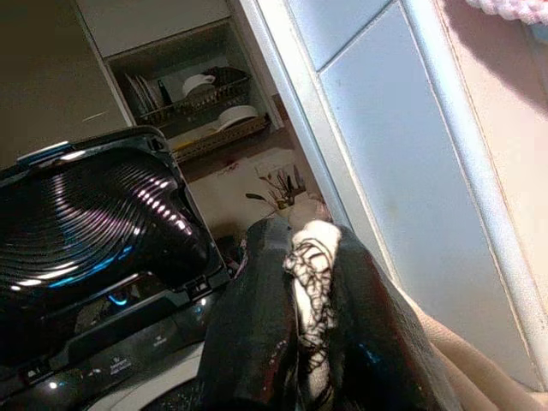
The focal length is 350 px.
Prompt: The surface at [335, 291] or the surface at [519, 207]: which one is farther away from the camera?
(A) the surface at [519, 207]
(B) the surface at [335, 291]
Response: A

Prompt: Find the depth of the surface at [397, 224].
(A) 17.9 cm
(B) 27.5 cm
Response: B

Prompt: 8.8 cm — is the surface at [511, 252] closer than that to the camera?
(A) Yes
(B) No
Response: B

